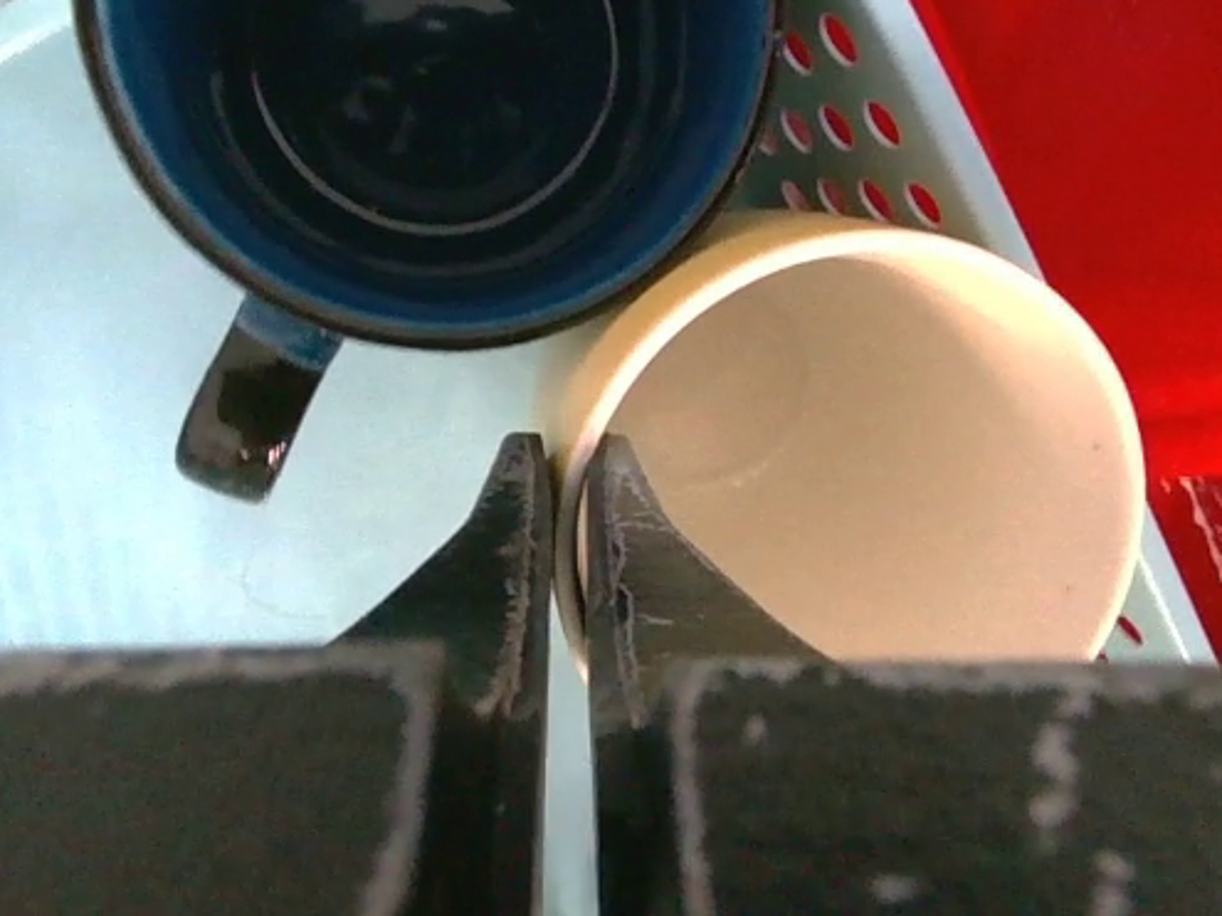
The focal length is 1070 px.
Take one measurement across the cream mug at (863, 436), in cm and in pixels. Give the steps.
Actual size ≈ 8.0 cm
Edge pixels: (546, 432), (1138, 440)
Size in pixels = √((1138 - 546)² + (440 - 432)²) = 592 px
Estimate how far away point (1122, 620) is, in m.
0.188
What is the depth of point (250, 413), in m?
0.146
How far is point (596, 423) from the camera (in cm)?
12.8
